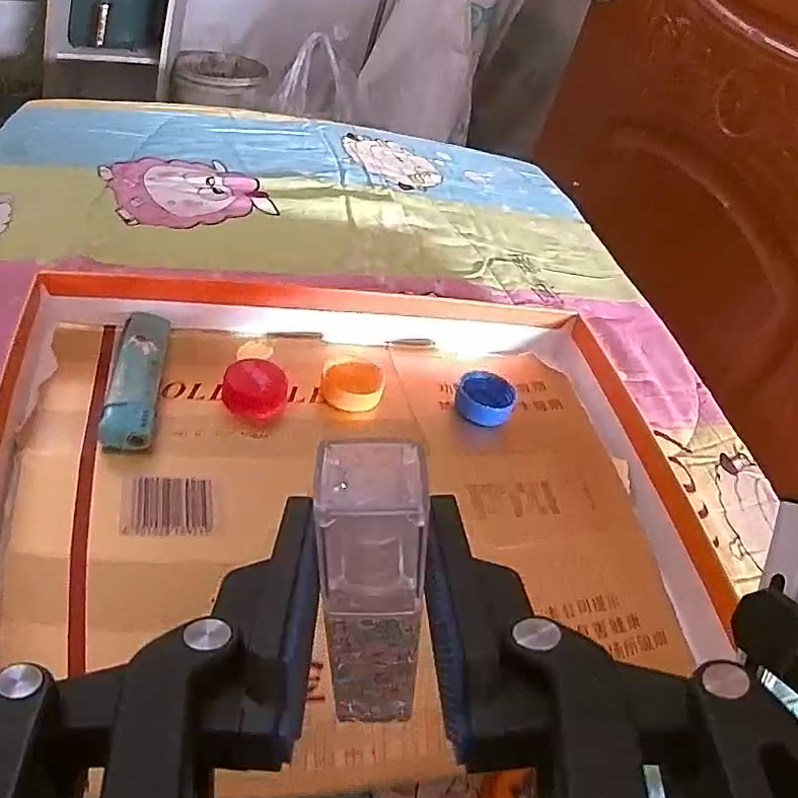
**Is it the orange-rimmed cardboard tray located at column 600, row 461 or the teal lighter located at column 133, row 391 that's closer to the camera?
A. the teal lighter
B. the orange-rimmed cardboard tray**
A

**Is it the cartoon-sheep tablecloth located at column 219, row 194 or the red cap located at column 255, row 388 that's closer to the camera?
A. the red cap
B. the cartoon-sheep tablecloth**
A

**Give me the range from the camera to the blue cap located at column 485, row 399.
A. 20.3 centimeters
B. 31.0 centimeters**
B

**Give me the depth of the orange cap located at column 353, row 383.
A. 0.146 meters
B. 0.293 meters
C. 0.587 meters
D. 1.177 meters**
B

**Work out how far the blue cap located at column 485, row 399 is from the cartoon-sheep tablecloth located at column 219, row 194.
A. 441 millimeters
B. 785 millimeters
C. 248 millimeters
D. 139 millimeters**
C

